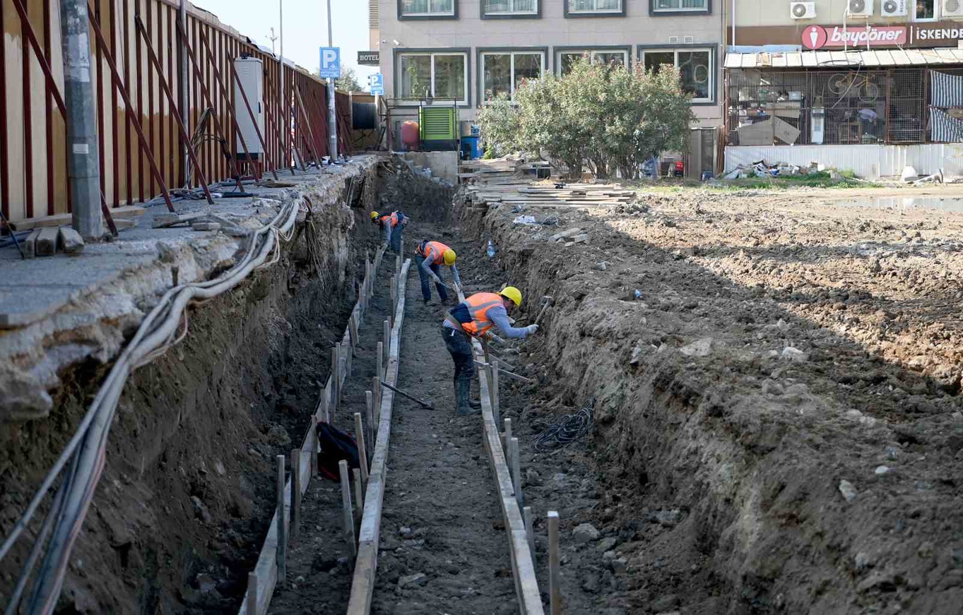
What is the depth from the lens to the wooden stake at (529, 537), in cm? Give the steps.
Edges: (526, 506), (533, 561)
Real size across the view ≈ 35.9 cm
Size in pixels = √((533 − 526)² + (561 − 506)²) = 55 px
Focal length ≈ 1070 px
Depth = focal length × real size / size in pixels = 1070 × 35.9 / 55 = 698.4 cm
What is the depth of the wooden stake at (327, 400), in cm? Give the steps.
Edges: (329, 383), (324, 421)
Real size across the view ≈ 36.0 cm
Size in pixels = √((329 − 324)² + (421 − 383)²) = 38 px
Depth = focal length × real size / size in pixels = 1070 × 36.0 / 38 = 1013.7 cm
